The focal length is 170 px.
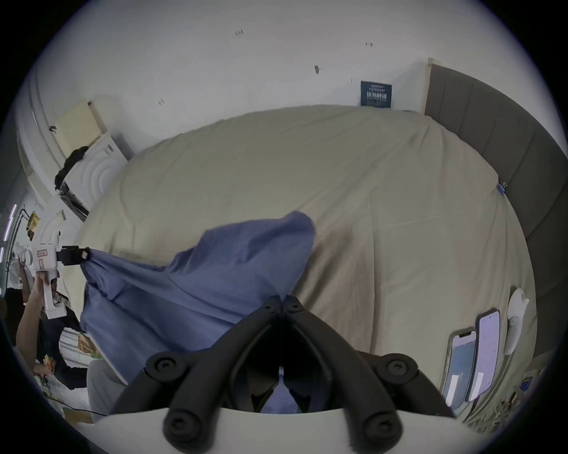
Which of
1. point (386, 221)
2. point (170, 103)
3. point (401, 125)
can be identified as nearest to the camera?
point (386, 221)

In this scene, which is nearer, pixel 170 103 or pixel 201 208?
pixel 201 208

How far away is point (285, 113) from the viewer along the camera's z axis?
30.08 inches

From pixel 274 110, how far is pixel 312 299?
962 millimetres

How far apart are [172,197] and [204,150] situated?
0.964 ft

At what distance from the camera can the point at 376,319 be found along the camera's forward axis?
0.629 ft

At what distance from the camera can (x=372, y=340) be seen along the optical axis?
0.575 ft

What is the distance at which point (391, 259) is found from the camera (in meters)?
0.239

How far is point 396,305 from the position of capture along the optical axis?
196mm

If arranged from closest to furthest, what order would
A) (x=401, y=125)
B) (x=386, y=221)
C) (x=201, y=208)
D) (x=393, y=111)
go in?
(x=386, y=221) → (x=201, y=208) → (x=401, y=125) → (x=393, y=111)

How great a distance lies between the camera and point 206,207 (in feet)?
1.211

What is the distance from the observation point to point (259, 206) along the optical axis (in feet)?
1.138

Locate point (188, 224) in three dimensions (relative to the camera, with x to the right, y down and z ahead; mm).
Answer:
(-217, -7, 344)

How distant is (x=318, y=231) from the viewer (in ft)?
0.950

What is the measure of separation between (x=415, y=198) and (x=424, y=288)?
0.205 metres

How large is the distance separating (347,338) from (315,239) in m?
0.166

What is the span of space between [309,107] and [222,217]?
2.631ft

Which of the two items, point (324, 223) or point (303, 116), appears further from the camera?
point (303, 116)

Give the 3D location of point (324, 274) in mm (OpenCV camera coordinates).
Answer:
(62, 72, 244)

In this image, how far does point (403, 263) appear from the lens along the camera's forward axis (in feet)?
0.755

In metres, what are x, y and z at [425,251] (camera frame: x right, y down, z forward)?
(0.256, 0.043, 0.231)

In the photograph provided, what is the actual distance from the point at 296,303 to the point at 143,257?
15.72 inches
